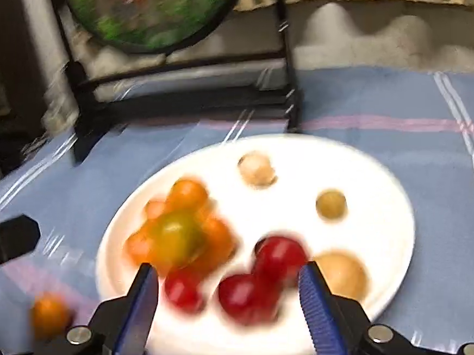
<question>With a barrier placed midway between the orange at pixel column 51, row 315 and the red fruit at pixel column 248, row 297, which side of it in the image, right or left, would the arm reach to grab the red fruit at pixel column 248, row 297?</question>
<answer>right</answer>
<question>If the red fruit at pixel column 248, row 297 tows the orange at pixel column 51, row 315 behind it, which way is the pair heading in the image, right or left?</question>
<answer>right</answer>
